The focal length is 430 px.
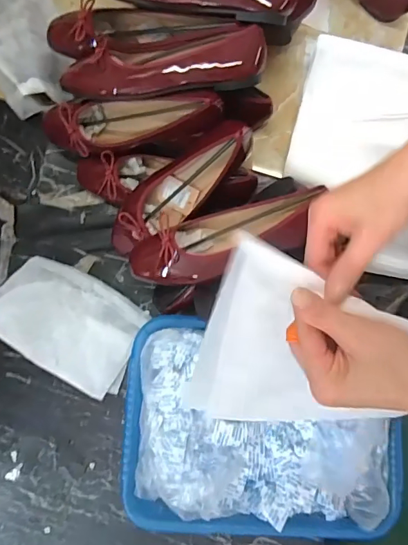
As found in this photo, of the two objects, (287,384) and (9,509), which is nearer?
(287,384)

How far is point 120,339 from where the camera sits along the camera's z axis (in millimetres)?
643

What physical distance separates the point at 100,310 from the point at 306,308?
1.324 feet

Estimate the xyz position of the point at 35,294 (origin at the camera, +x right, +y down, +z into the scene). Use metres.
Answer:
(-0.219, 0.016, 0.618)

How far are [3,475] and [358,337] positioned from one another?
57.0 centimetres

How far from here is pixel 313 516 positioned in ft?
1.818

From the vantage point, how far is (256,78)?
1.609 feet

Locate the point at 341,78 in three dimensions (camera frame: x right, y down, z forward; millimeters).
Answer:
(203, -286, 563)

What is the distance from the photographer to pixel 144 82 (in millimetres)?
507

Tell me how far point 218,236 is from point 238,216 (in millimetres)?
35

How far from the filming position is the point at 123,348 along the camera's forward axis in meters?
0.644

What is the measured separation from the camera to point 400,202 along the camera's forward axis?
30.3cm

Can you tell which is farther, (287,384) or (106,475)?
(106,475)

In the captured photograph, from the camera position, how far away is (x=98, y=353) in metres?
0.640

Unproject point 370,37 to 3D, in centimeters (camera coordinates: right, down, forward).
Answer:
(26.1, -36.7, 58.2)

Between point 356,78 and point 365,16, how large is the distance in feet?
0.396

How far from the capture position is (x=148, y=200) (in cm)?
60.0

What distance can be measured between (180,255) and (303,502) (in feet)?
1.057

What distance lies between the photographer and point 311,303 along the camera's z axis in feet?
0.980

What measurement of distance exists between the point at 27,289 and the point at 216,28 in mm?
422
